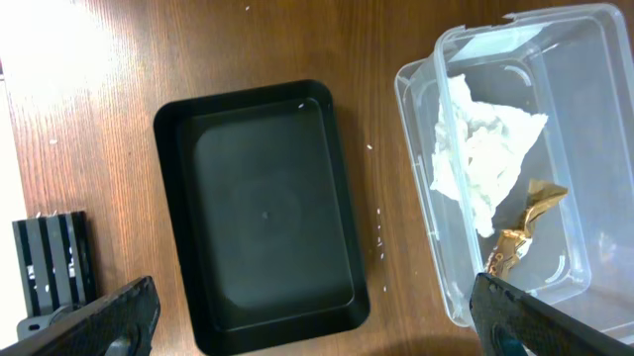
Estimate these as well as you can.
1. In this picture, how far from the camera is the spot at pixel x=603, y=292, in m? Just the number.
0.370
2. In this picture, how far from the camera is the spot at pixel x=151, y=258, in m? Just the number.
0.361
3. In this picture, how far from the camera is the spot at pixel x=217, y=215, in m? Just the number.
0.372
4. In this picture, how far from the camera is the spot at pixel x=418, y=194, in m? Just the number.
0.391
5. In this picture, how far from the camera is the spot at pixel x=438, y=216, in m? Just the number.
0.386
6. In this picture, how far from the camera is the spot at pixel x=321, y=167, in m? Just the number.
0.382
